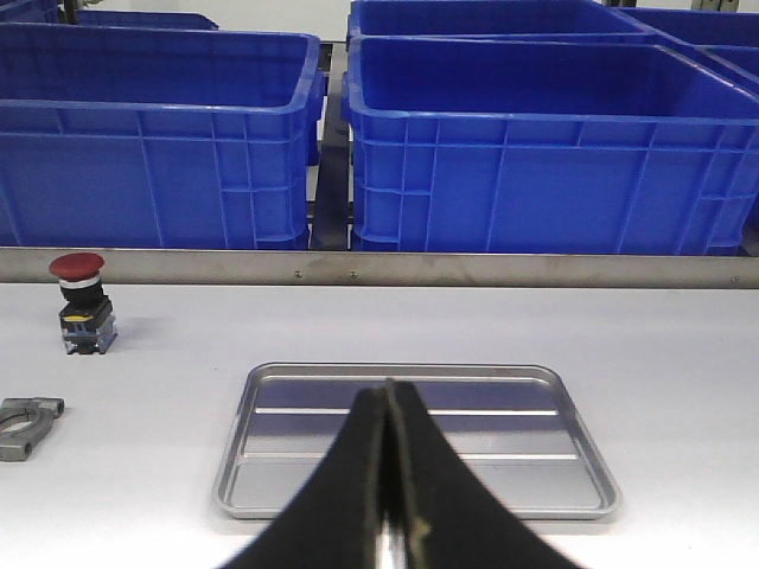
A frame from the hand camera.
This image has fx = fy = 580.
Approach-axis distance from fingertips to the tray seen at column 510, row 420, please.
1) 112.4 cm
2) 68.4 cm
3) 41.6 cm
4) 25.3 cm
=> 4
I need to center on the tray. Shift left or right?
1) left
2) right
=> 2
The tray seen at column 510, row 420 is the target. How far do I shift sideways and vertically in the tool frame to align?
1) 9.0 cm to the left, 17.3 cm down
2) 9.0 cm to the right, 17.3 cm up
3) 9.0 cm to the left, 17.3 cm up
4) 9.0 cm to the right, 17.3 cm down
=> 4
